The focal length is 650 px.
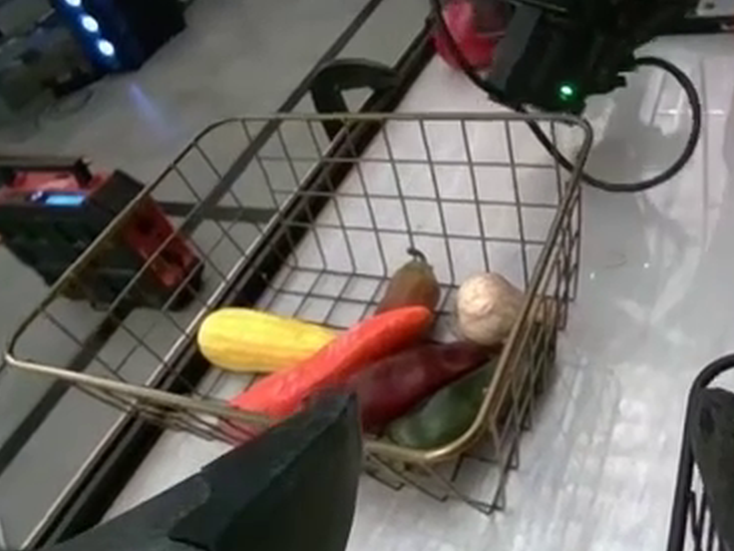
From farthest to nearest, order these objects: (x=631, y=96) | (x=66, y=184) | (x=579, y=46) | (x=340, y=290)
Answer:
(x=66, y=184) → (x=631, y=96) → (x=340, y=290) → (x=579, y=46)

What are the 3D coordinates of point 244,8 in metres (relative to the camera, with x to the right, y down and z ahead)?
(-0.634, -1.417, 3.654)

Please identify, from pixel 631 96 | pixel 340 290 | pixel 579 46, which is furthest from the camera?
pixel 631 96

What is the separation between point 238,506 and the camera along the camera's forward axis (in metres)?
0.068

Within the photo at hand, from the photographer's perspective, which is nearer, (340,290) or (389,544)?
(389,544)

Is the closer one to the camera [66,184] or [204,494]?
[204,494]

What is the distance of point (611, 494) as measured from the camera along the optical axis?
0.323m

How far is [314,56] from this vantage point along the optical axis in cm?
297.6

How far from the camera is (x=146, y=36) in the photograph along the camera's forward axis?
3599mm

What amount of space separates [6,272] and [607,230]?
98.23 inches

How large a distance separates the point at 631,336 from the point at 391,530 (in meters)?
0.187

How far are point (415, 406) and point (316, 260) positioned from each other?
0.723 feet

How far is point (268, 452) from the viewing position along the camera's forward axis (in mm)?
82

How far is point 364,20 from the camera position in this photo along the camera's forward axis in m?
3.061

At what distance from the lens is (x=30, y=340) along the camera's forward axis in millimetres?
2140

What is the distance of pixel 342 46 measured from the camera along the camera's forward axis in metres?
2.948

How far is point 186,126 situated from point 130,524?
117.09 inches

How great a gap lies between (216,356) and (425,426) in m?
0.179

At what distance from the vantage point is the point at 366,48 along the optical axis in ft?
9.435

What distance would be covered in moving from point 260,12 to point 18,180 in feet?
6.375

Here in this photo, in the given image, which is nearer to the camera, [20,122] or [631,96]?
[631,96]

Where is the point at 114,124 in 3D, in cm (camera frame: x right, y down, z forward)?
(-110.8, -66.8, 312.5)

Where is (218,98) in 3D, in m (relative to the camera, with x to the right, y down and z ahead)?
(-0.628, -0.763, 2.976)
